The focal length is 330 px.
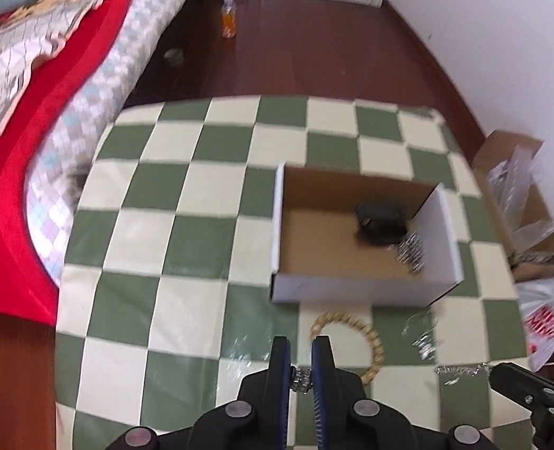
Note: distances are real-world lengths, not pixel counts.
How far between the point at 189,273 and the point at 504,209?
3.005ft

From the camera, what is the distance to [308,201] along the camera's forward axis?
1.203ft

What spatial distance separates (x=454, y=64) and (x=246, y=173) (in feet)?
4.512

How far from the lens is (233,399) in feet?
0.876

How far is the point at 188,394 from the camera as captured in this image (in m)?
0.266

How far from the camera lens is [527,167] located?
766mm

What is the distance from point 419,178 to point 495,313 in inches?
8.28

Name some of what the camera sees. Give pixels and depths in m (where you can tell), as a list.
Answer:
- green-and-cream checkered table (169,272): 0.330 m
- thin silver chain (300,379)

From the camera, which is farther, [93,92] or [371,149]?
[93,92]

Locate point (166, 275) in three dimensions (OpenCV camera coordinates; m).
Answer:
(-0.118, 0.052, 0.328)

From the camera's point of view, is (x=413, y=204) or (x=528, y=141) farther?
(x=528, y=141)

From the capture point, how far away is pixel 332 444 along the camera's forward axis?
6.0 centimetres

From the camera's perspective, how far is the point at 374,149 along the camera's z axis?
441mm

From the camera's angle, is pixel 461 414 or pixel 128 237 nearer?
pixel 461 414

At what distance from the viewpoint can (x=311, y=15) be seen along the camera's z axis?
166.2 centimetres

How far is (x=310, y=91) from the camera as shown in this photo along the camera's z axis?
1.213m

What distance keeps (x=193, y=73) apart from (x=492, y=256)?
1296 mm

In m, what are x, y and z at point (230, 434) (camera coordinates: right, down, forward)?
(-0.011, 0.046, 0.061)
